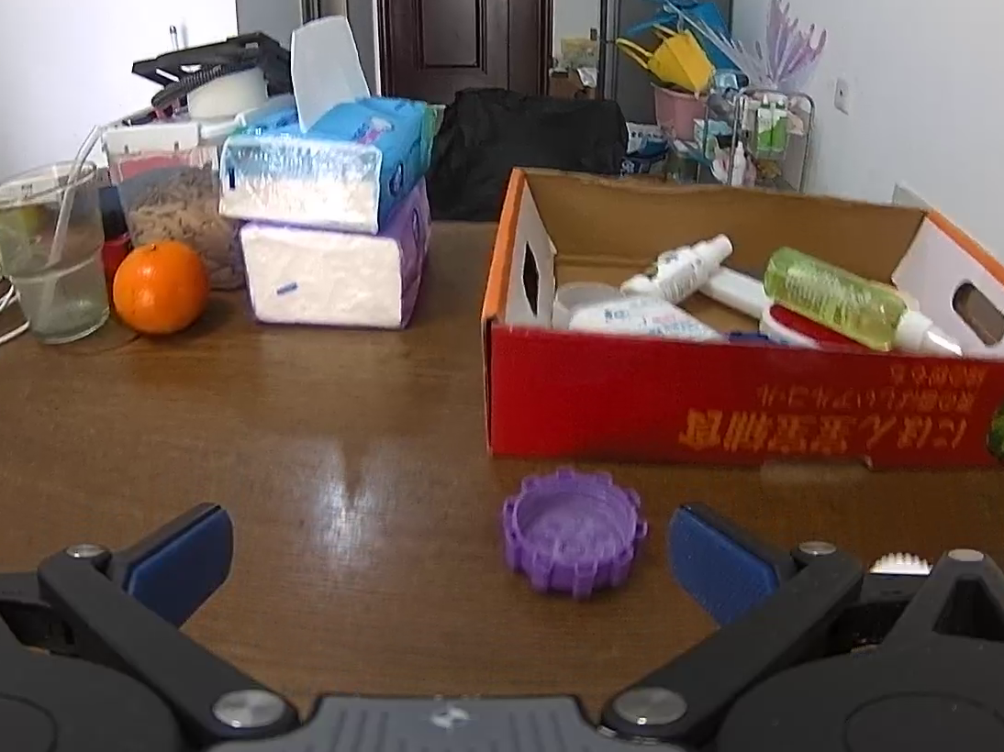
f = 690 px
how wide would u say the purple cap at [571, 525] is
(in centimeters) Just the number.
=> 5.0
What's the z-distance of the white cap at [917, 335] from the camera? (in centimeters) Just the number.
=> 28.9
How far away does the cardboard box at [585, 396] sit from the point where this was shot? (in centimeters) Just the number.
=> 28.0
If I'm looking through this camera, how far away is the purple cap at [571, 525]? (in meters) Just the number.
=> 0.245
